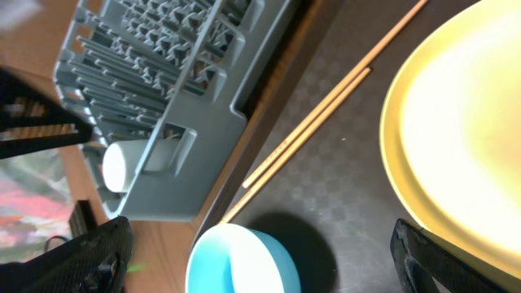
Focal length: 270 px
The horizontal and vertical correction to target the yellow plate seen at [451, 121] is 13.9 centimeters to the right and 0.8 centimeters up.
The arm's lateral step to align the jaws with the blue bowl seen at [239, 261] is 2.1 centimeters to the left.
Pointing the TCP at the blue bowl means moving it in the image down.
To be level with the blue bowl, the gripper must still advance 13.3 centimeters.
